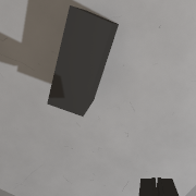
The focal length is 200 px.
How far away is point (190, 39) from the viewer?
20.0 cm

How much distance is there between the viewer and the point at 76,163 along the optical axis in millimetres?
279

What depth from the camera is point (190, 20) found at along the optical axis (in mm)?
195

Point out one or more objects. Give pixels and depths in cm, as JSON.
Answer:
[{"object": "block", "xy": [81, 60], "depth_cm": 18.2}]

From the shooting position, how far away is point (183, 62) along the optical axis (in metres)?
0.208
